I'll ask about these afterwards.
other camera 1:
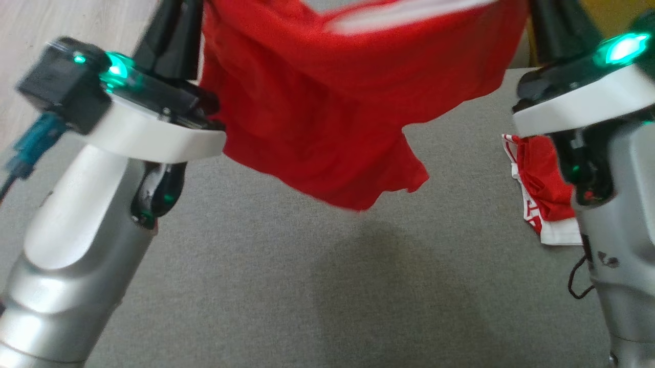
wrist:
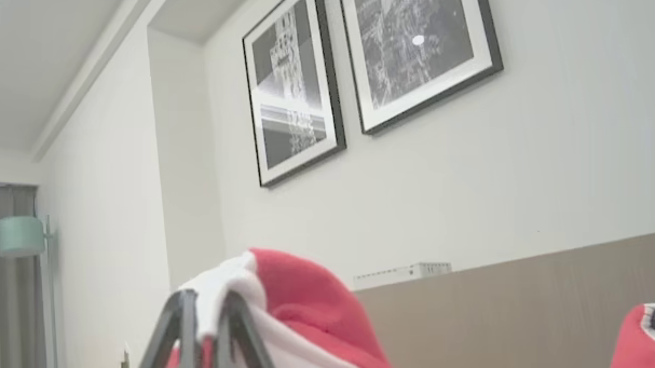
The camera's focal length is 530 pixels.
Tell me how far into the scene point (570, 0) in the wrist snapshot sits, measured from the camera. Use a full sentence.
The depth of point (570, 0) in the wrist snapshot is 1.34 m.

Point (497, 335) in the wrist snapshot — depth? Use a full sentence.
The depth at point (497, 335) in the wrist snapshot is 1.04 m.

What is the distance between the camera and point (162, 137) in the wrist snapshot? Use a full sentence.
The depth of point (162, 137) in the wrist snapshot is 2.14 m.

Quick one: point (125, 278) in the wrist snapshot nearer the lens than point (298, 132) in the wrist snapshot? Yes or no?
no

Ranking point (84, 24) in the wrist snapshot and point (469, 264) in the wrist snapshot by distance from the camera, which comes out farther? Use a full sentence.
Ranking point (84, 24) in the wrist snapshot and point (469, 264) in the wrist snapshot by depth, the farther comes out as point (84, 24) in the wrist snapshot.

